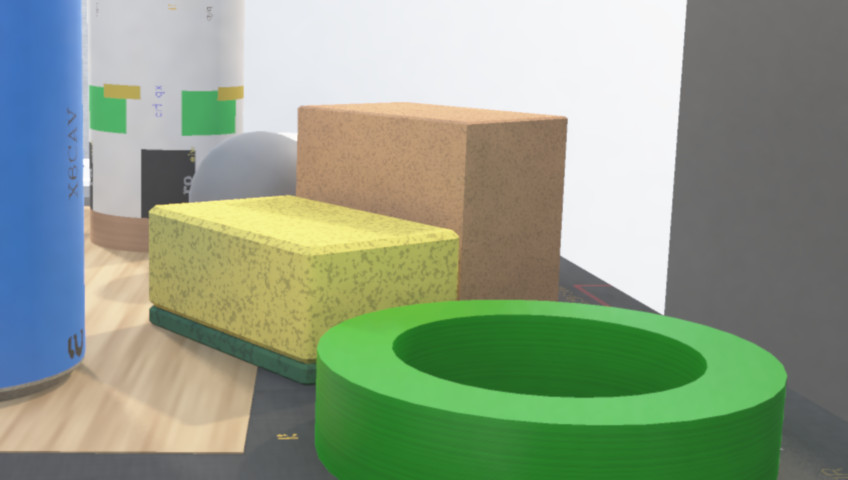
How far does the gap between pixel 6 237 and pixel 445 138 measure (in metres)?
0.142

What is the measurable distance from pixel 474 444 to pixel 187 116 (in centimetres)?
30.8

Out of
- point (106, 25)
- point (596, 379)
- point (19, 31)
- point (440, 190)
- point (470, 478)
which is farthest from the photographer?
point (106, 25)

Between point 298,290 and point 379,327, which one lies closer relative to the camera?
point 379,327

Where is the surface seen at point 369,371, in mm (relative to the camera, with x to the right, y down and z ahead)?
(-12, 29, 275)

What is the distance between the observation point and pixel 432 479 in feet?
0.830

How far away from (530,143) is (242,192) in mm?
117

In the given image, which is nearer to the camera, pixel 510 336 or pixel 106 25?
pixel 510 336

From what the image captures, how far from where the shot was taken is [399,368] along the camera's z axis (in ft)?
0.913

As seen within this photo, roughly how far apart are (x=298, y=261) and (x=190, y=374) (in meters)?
0.047

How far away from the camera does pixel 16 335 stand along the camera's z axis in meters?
0.315

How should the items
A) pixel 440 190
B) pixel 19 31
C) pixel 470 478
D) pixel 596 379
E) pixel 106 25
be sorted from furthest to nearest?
pixel 106 25
pixel 440 190
pixel 596 379
pixel 19 31
pixel 470 478

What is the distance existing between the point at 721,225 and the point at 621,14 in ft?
8.554

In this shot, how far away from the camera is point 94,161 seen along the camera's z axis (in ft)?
1.752

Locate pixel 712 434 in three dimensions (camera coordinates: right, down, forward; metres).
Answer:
(0.059, 0.040, 0.252)

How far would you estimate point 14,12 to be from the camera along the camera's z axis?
30.2cm

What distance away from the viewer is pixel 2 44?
0.986 ft

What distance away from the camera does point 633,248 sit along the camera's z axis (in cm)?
327.9

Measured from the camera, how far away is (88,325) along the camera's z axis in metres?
0.400

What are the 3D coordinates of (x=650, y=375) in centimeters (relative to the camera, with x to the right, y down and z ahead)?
(6.0, 3.6, 32.3)

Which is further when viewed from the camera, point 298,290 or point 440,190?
point 440,190

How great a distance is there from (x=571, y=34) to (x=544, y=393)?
10.080 ft

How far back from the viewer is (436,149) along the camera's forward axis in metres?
0.393
